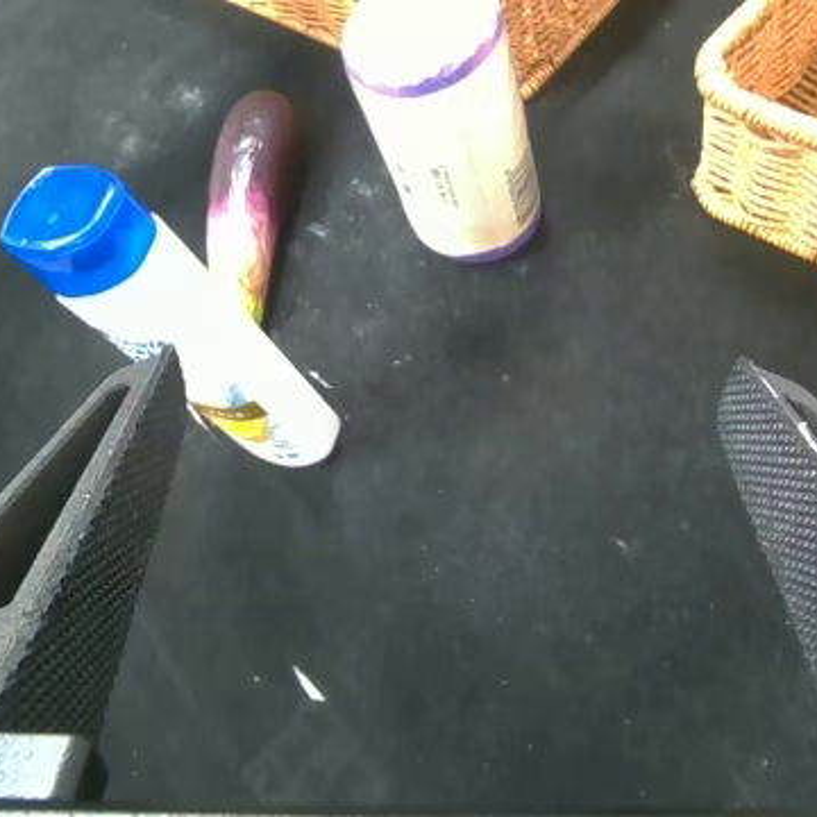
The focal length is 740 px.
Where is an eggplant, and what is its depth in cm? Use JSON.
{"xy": [253, 171], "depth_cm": 39.4}
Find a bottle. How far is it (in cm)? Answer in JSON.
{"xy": [91, 241], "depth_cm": 20.8}
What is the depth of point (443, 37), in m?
0.269
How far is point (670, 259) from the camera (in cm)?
32.8
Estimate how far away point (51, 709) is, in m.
0.080
